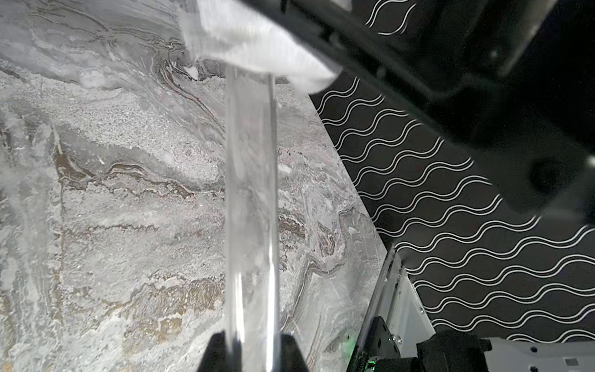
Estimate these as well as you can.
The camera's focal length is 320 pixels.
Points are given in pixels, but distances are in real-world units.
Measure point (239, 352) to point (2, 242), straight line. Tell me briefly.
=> Best guess: 7 inches.
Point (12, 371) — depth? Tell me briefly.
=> Roughly 6 inches from the viewpoint.
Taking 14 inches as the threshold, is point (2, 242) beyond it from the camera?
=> No.
